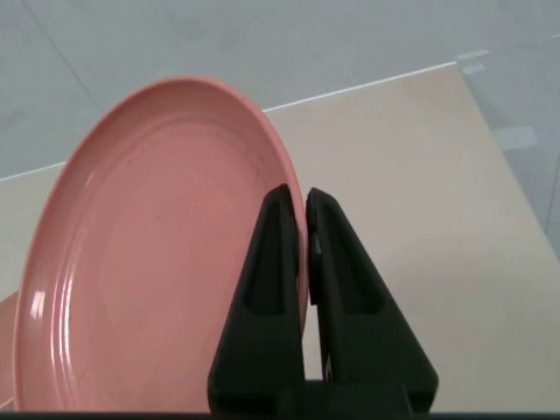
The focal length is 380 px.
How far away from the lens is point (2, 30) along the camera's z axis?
1.987 ft

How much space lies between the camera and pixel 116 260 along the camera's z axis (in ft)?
0.570

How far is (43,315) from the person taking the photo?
0.586 ft

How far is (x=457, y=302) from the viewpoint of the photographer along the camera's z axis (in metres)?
0.309

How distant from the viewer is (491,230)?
1.144 feet

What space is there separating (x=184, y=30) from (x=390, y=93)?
329 mm

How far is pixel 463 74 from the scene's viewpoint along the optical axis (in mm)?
584

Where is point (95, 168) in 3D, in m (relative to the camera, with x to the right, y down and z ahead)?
(-0.089, -0.020, 0.181)

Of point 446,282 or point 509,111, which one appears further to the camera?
point 509,111

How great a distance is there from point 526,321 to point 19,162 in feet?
3.162

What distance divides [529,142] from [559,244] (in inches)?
11.77

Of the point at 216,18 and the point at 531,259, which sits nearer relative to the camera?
the point at 531,259

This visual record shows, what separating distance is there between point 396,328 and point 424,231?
0.319 meters

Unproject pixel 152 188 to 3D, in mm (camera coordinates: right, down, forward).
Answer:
(-57, -10, 169)

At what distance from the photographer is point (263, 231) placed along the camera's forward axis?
0.098 m

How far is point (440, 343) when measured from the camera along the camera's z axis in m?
0.290

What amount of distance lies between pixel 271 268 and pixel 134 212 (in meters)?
0.107

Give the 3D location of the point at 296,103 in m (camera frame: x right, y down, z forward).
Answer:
(0.028, -0.182, 0.650)

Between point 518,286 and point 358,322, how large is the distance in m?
0.287

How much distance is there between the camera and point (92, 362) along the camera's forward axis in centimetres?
16.7

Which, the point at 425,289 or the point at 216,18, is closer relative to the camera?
the point at 425,289
